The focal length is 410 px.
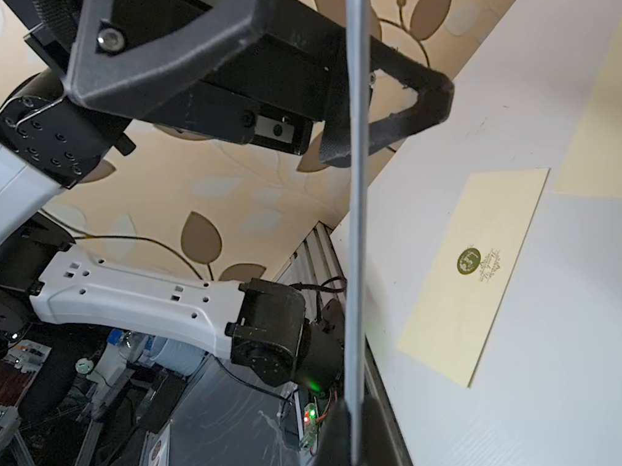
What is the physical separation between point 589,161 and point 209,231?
61.5 centimetres

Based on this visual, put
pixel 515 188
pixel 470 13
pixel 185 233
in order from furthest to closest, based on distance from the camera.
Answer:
pixel 185 233 > pixel 470 13 > pixel 515 188

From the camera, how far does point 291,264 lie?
2.649ft

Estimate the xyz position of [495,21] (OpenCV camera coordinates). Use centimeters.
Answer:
(32.7, -35.0, 67.0)

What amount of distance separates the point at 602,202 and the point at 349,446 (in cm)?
35.7

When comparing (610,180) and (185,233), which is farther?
(185,233)

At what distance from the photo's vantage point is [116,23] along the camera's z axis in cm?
14.8

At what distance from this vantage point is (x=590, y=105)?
1.269ft

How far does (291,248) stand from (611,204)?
0.576 m

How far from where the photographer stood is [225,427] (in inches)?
28.06

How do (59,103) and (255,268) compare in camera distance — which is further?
(255,268)

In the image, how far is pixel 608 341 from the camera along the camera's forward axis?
0.287m

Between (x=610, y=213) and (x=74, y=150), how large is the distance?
40.8 cm

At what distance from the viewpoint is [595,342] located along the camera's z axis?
0.295 meters

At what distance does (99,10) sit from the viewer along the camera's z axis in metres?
0.147

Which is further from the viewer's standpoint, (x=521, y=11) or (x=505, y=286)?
(x=521, y=11)

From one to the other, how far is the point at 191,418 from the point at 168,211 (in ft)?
1.228

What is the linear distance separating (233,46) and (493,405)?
13.25 inches

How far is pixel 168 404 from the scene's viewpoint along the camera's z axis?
3.115 feet

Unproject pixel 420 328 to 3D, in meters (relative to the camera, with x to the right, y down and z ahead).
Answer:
(0.122, 0.096, 0.453)

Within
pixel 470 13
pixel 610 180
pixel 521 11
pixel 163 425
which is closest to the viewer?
pixel 610 180

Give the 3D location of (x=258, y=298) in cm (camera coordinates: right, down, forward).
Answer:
(-5.4, 6.5, 47.0)

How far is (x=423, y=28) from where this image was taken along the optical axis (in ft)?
2.173
